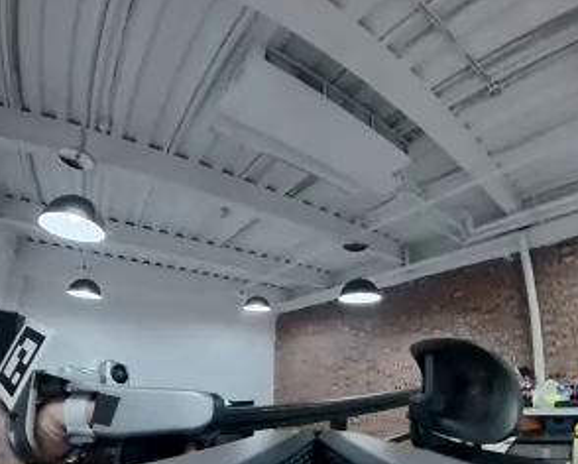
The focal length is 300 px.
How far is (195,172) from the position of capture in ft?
9.59

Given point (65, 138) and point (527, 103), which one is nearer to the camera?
point (527, 103)

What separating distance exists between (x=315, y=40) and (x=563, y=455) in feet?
6.59

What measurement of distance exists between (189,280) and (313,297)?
246.2cm

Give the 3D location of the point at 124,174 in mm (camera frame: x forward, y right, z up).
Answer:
(2662, -1523, 574)

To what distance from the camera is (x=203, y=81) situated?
6.908 ft

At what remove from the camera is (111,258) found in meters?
4.99

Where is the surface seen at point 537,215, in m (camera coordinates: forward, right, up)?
(2.656, 2.682, 0.290)

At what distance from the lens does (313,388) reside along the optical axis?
5.36 m

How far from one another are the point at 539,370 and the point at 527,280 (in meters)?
1.02

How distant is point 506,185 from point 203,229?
12.760 ft

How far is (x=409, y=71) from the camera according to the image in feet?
6.16

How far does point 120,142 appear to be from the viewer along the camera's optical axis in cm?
258.5

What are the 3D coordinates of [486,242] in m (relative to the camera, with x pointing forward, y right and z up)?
(3.301, 2.474, -0.060)

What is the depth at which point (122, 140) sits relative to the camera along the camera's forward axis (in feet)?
8.53

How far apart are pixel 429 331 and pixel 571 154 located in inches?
111.25

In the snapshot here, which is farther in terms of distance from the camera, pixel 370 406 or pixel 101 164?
pixel 101 164

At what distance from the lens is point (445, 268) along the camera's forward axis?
12.393 ft

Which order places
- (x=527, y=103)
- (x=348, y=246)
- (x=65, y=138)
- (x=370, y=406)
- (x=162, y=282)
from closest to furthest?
(x=370, y=406), (x=527, y=103), (x=65, y=138), (x=348, y=246), (x=162, y=282)

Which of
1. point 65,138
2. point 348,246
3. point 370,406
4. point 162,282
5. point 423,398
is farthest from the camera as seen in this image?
point 162,282

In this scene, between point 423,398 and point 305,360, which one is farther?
point 305,360

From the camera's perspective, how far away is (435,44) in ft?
5.55

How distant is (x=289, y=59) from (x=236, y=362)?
539.3cm
